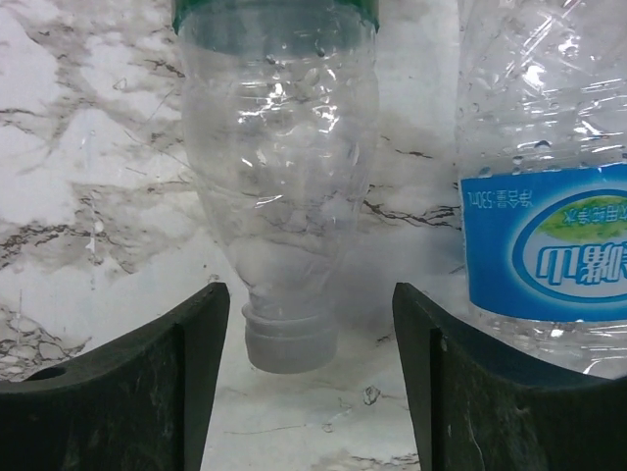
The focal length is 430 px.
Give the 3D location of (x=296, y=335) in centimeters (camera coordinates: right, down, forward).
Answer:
(-0.6, 3.4, 14.4)

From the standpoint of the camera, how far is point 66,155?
0.188 meters

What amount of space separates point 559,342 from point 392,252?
0.243 ft

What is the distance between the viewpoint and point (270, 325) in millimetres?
144

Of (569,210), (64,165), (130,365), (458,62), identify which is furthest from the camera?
(64,165)

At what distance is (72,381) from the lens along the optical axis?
6.8 cm

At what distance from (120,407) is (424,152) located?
0.432 feet

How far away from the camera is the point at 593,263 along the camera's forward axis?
0.333 ft

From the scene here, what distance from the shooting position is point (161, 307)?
0.189m

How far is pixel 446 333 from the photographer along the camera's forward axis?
0.095m

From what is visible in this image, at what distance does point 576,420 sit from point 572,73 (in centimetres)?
14.1

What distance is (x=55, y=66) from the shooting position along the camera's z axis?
18.3 centimetres

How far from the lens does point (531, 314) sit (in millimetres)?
109

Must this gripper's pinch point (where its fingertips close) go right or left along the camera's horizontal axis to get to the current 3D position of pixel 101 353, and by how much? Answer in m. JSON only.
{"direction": "left", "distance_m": 0.042}

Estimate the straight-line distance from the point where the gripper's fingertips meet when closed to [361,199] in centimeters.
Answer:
4.1

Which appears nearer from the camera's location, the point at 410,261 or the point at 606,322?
the point at 606,322

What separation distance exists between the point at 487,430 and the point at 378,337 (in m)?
0.109

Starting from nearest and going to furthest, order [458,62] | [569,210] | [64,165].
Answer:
[569,210] < [458,62] < [64,165]

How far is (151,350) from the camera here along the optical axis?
87 millimetres

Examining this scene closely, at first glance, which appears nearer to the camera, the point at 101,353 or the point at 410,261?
the point at 101,353

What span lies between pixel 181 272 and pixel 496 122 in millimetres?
140

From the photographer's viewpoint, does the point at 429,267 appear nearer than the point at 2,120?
Yes

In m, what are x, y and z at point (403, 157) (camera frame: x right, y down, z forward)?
(0.035, -0.030, 0.163)

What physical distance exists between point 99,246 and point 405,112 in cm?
14.3

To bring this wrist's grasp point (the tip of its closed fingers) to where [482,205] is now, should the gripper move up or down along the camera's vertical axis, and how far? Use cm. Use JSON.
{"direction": "up", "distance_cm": 2.8}

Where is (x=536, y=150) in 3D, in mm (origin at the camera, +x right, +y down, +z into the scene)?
(79, -30, 147)

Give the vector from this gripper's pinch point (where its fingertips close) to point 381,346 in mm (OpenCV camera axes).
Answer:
(30, 27, 25)
